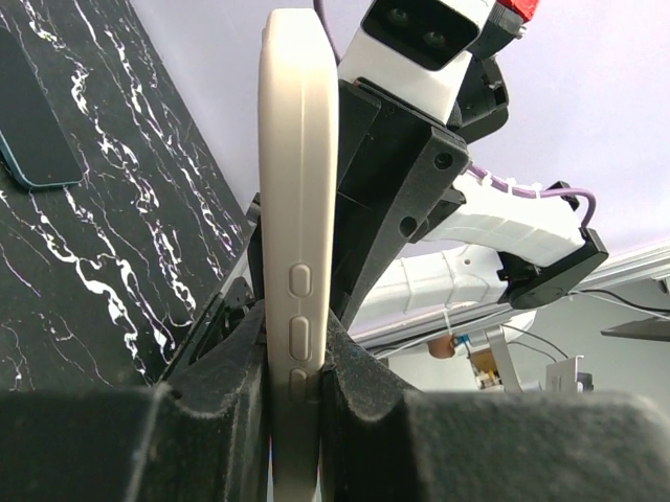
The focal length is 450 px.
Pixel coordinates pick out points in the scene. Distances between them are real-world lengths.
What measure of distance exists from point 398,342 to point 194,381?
2.521 feet

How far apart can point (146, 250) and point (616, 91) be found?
67.7 centimetres

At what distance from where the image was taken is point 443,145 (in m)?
0.201

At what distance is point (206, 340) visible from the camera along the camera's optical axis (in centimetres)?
50.0

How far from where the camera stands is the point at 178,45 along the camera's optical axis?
677 millimetres

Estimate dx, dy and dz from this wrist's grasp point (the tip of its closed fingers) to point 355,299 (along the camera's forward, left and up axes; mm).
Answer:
(54, -23, -3)

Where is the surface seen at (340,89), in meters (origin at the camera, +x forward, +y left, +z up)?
(0.191, -0.002, 0.068)

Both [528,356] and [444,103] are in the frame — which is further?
[528,356]

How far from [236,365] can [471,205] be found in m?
0.331

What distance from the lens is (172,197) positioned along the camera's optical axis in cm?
54.8

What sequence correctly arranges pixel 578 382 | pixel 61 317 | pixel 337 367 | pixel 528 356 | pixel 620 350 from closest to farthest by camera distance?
pixel 337 367, pixel 61 317, pixel 578 382, pixel 528 356, pixel 620 350

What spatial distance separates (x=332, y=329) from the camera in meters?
0.112

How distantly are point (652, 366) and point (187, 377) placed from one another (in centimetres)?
317.4

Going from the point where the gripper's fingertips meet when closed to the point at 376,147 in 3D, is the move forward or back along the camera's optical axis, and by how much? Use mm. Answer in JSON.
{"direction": "forward", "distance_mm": 63}

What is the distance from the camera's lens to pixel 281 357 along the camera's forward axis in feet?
0.298

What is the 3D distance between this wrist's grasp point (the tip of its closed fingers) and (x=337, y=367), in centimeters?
6.1

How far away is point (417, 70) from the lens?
8.04 inches

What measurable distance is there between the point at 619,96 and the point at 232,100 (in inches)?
22.46

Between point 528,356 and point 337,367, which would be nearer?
point 337,367

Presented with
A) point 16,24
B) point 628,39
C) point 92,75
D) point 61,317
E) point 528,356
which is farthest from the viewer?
point 528,356

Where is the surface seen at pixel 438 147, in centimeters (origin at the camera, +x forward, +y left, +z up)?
(20.2, -4.5, 4.5)

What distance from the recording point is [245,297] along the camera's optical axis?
0.617 m

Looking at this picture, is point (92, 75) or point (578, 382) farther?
point (578, 382)

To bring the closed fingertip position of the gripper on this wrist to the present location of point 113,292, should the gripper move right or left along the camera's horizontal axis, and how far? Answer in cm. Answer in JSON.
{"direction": "left", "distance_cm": 18.7}

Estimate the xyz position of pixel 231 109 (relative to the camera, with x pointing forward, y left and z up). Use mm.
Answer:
(713, 165, 227)

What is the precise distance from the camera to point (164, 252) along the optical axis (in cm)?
49.3

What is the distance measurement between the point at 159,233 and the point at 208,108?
0.988 ft
